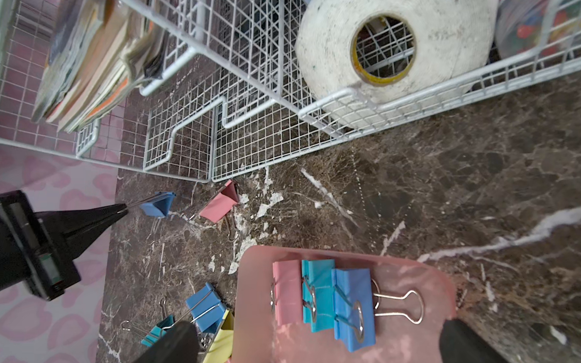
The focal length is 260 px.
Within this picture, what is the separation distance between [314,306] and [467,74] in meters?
0.18

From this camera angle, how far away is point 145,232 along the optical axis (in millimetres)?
514

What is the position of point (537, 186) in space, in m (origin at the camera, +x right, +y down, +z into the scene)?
(0.149, 0.003, 0.142)

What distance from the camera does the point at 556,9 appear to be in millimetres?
101

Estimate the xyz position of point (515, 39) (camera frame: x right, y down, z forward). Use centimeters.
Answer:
(11.8, -7.0, 12.7)

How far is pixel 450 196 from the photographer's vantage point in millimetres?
173

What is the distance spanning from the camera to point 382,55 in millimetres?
208

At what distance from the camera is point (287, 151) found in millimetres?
291

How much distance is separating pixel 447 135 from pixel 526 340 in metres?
0.13

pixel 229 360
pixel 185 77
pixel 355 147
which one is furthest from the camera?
pixel 185 77

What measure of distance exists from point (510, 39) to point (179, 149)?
0.47 meters

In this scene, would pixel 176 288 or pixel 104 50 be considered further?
pixel 176 288

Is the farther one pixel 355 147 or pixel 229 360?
pixel 229 360

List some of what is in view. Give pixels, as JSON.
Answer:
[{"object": "clear jar", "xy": [574, 8]}, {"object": "grubby white tape roll", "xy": [393, 35]}]

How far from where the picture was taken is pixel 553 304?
12.9 cm

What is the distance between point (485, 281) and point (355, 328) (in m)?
0.09

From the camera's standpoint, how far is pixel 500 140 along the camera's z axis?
0.16 m

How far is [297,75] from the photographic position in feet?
0.67
